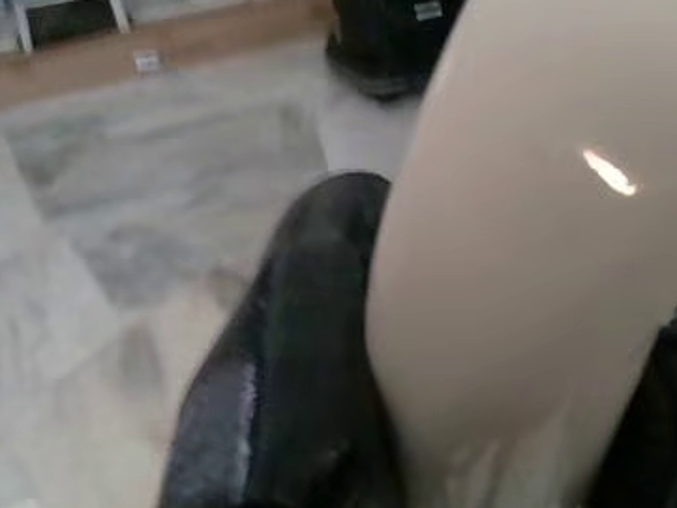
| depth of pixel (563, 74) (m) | 0.077 |
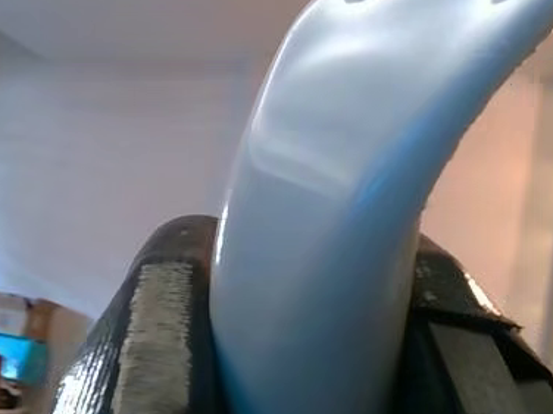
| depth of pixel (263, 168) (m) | 0.063 |
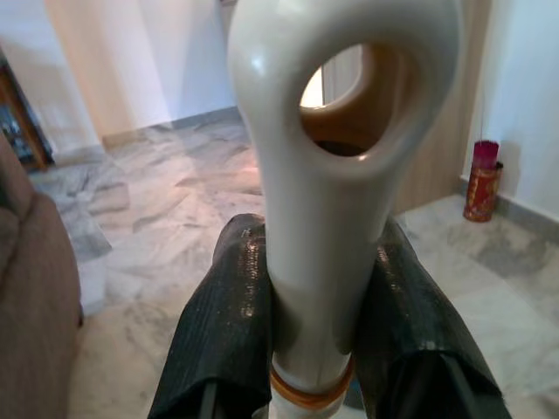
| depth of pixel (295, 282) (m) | 0.063 |
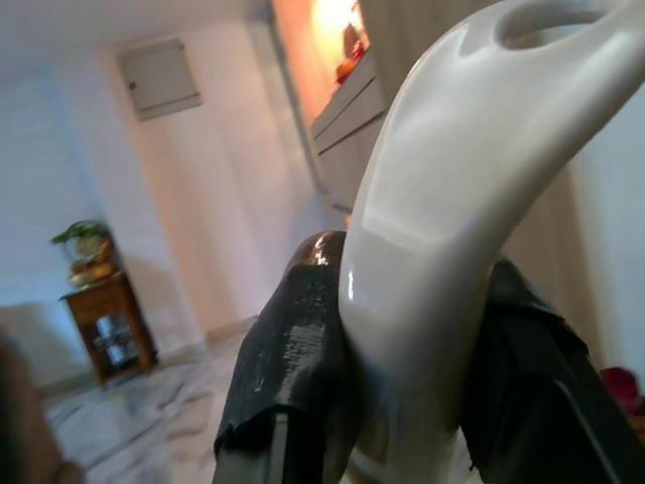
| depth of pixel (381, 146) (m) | 0.063 |
